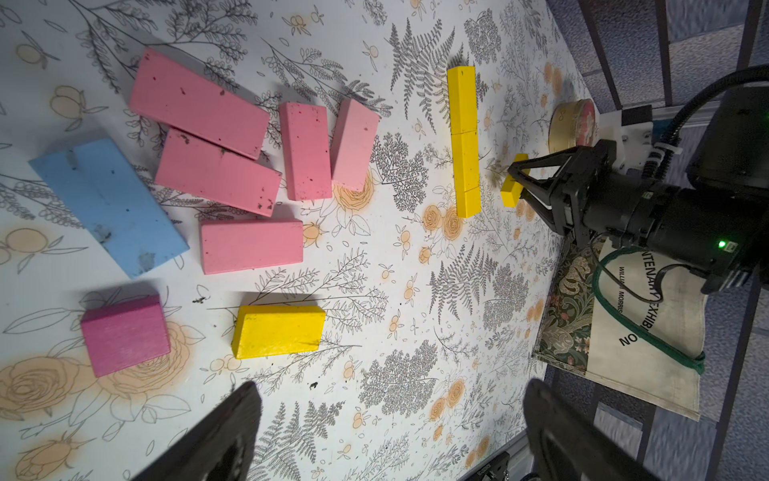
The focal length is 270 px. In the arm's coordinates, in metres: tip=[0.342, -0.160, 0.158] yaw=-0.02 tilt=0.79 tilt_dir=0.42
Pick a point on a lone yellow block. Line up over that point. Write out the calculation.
Lone yellow block: pixel (279, 331)
Where the gripper would land: (261, 289)
Gap right in the image ≈ 0.006 m
Gap up in the image ≈ -0.027 m
Image right, in the arm's axes = (cos(yaw), sin(yaw)) = (cos(-0.02), sin(-0.02)) = (1.000, -0.020)
Image up, in the arm's axes = (-sin(yaw), cos(yaw)) = (0.020, 1.000)
Move = gap right × image right + gap up × image up = 0.006 × (1.000, -0.020) + (-0.027) × (0.020, 1.000) = (0.005, -0.027) m
New position = tip + move = (0.342, -0.160) + (0.005, -0.027) = (0.347, -0.187) m
Length of the move = √(0.005² + (-0.027)²) = 0.027 m
Lined up before the move (within 0.02 m)? 0.027 ≥ 0.02, so no
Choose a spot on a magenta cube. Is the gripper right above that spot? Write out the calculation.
Magenta cube: pixel (125, 333)
Where the gripper would land: (261, 289)
Gap right in the image ≈ -0.071 m
Gap up in the image ≈ -0.001 m
Image right, in the arm's axes = (cos(yaw), sin(yaw)) = (cos(-0.02), sin(-0.02)) = (1.000, -0.020)
Image up, in the arm's axes = (-sin(yaw), cos(yaw)) = (0.020, 1.000)
Move = gap right × image right + gap up × image up = -0.071 × (1.000, -0.020) + (-0.001) × (0.020, 1.000) = (-0.071, 0.000) m
New position = tip + move = (0.342, -0.160) + (-0.071, 0.000) = (0.271, -0.160) m
Length of the move = √((-0.071)² + 0.000²) = 0.071 m
Lined up (within 0.02 m)? 0.071 ≥ 0.02, so no
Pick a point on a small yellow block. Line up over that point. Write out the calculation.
Small yellow block: pixel (513, 191)
Where the gripper would land: (261, 289)
Gap right in the image ≈ 0.291 m
Gap up in the image ≈ 0.064 m
Image right, in the arm's axes = (cos(yaw), sin(yaw)) = (cos(-0.02), sin(-0.02)) = (1.000, -0.020)
Image up, in the arm's axes = (-sin(yaw), cos(yaw)) = (0.020, 1.000)
Move = gap right × image right + gap up × image up = 0.291 × (1.000, -0.020) + 0.064 × (0.020, 1.000) = (0.292, 0.058) m
New position = tip + move = (0.342, -0.160) + (0.292, 0.058) = (0.634, -0.102) m
Length of the move = √(0.292² + 0.058²) = 0.298 m
Lined up before the move (within 0.02 m)? 0.298 ≥ 0.02, so no
